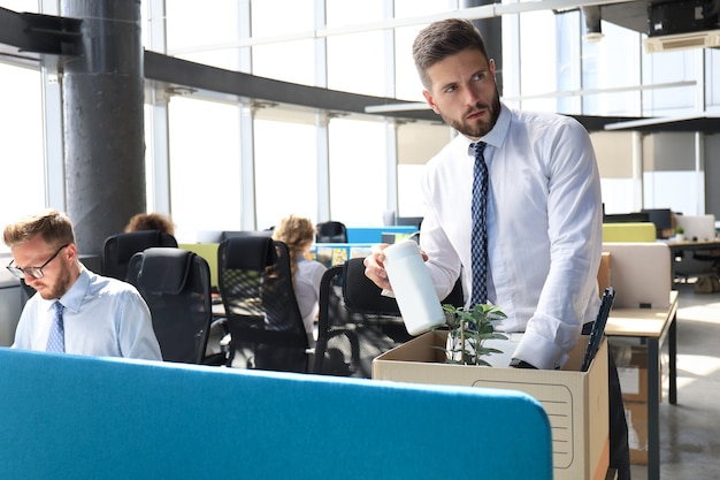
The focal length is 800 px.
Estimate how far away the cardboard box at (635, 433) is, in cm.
390.8
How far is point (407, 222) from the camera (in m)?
11.422
